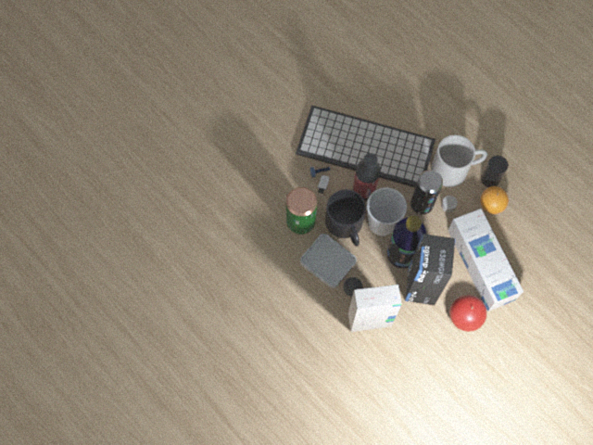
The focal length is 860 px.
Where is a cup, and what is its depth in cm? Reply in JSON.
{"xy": [385, 210], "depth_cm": 193.6}
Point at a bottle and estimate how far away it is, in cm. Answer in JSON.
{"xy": [405, 241], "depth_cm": 176.5}
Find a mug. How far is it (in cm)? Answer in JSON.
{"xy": [455, 157], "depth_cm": 199.3}
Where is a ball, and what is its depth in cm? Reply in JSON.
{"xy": [352, 286], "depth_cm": 183.9}
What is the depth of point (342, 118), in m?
2.01
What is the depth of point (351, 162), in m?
1.97
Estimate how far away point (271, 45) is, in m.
2.10
